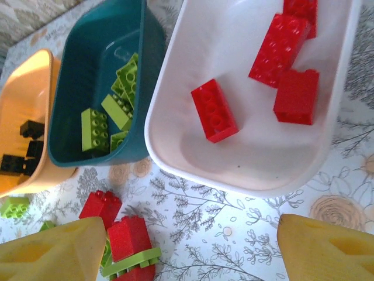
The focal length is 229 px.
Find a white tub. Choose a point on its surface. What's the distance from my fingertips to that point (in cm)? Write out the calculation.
Where the fingertips would meet: pixel (191, 227), depth: about 9.3 cm
White tub: pixel (245, 169), depth: about 23.5 cm
Ahead = object depth - fingertip depth = 23.5 - 9.3 = 14.2 cm
Right of the fingertips: about 5.7 cm
Down from the fingertips: about -0.6 cm
Straight-line distance = sqrt(ahead^2 + right^2 + down^2) = sqrt(14.2^2 + 5.7^2 + (-0.6)^2) = 15.3 cm
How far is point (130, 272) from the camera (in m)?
0.237
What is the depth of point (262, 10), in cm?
26.7
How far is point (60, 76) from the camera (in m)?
0.341
